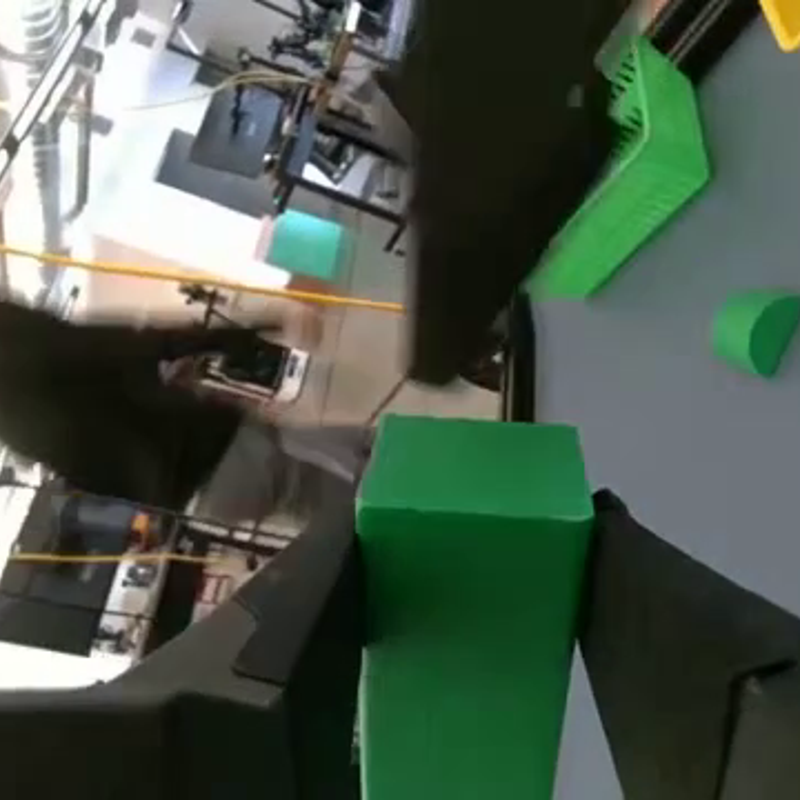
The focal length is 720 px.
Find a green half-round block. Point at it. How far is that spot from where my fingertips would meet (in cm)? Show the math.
Where the fingertips would meet: at (479, 533), depth ~ 11.0 cm
Green half-round block: at (758, 314), depth ~ 30.9 cm
Forward = object depth - fingertip depth = 30.9 - 11.0 = 19.9 cm
Right of the fingertips ~ 13.9 cm
Down from the fingertips ~ -5.9 cm
Total distance = sqrt(forward**2 + right**2 + down**2) = sqrt(19.9**2 + 13.9**2 + (-5.9)**2) = 25.0 cm
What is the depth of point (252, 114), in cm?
425.9
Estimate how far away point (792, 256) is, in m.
0.327
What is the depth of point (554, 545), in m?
0.091
